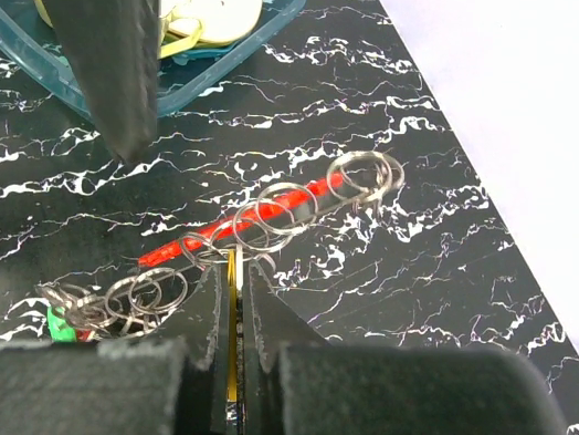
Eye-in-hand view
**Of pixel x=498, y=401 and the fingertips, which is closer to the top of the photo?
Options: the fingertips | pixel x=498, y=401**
the fingertips

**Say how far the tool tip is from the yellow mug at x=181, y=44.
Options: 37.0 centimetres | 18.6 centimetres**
37.0 centimetres

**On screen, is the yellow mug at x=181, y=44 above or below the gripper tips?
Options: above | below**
above

